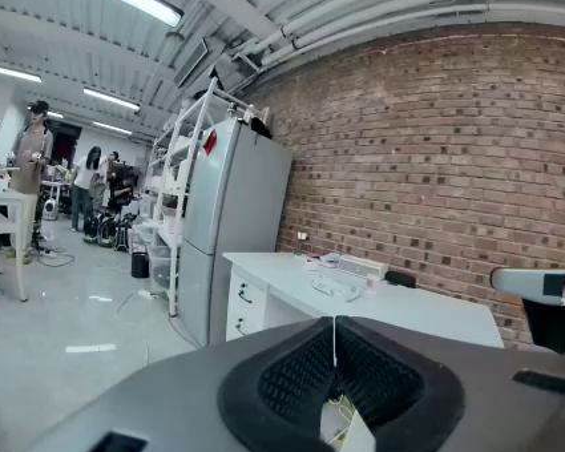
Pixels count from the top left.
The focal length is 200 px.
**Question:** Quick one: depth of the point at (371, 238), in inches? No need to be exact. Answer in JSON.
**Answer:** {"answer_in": 43}

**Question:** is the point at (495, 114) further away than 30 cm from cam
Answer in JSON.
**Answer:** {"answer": true}

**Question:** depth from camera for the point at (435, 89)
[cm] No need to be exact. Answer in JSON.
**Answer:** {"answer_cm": 83}

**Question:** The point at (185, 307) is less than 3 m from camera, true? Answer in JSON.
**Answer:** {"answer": true}

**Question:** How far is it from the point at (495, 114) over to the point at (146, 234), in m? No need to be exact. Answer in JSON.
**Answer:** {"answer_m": 3.17}

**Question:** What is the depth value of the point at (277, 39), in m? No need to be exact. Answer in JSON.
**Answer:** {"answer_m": 1.41}

